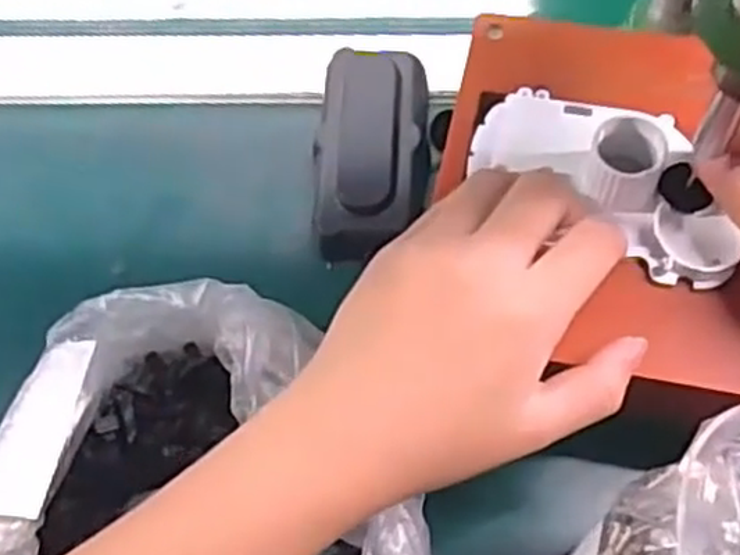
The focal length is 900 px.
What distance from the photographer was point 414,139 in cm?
41.8

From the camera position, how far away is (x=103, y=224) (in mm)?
441

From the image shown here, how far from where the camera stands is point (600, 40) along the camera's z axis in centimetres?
37.5

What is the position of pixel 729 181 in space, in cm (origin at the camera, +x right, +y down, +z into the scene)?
(12.5, -3.3, 30.8)

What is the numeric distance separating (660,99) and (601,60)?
3.1 cm

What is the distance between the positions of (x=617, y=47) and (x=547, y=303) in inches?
5.80

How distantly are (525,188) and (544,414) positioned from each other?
2.90 inches

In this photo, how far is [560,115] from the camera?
1.164ft

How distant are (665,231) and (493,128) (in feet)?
0.25

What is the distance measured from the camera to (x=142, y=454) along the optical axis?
0.38 meters

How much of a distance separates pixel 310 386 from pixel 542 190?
99mm

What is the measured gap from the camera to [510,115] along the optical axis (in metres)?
0.35

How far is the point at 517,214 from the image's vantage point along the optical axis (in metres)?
0.29

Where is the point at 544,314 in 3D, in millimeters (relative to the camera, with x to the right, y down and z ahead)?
(55, 11, 279)

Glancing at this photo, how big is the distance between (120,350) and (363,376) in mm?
152

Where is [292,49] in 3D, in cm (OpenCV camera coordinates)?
(-5.2, -15.5, 61.6)

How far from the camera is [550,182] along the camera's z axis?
29.8 centimetres

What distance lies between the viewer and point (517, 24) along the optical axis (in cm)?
38.0
